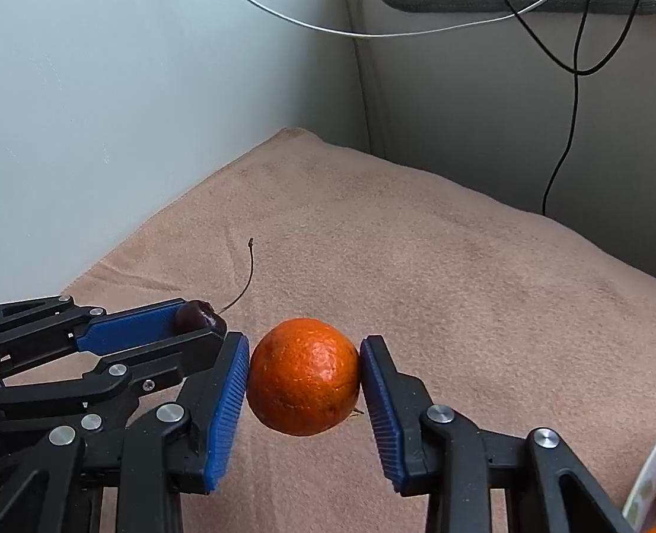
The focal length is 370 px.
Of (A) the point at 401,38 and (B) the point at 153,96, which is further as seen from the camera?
(A) the point at 401,38

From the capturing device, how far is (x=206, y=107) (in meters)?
0.294

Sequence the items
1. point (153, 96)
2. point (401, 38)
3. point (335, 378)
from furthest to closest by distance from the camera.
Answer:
point (401, 38) → point (153, 96) → point (335, 378)

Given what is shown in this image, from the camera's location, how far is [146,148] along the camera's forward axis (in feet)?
0.876

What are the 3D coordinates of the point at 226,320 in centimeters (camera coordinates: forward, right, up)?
(22.6, -6.4, -3.5)

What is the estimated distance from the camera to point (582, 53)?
222 mm

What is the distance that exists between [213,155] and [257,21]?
0.141m

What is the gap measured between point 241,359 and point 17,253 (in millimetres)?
240

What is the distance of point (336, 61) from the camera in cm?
38.9

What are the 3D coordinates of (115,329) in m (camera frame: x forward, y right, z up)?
(0.144, -0.095, -0.029)

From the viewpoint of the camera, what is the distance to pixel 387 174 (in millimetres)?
296

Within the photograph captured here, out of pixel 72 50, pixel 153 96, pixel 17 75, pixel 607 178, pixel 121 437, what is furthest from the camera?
pixel 607 178

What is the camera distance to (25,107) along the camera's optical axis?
0.561 ft

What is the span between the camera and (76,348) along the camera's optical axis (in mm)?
136

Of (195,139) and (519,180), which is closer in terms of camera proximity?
(195,139)

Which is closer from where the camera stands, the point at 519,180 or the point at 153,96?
the point at 153,96

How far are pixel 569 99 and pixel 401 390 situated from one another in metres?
0.327

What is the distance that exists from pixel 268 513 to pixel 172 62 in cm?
32.0

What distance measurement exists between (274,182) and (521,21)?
25.2 cm

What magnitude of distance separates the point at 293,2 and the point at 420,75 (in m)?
0.163

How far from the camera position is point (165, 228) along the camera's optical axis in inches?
11.58

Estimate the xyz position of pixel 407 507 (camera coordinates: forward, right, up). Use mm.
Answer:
(137, 38, -110)

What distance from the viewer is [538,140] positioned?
0.312 meters
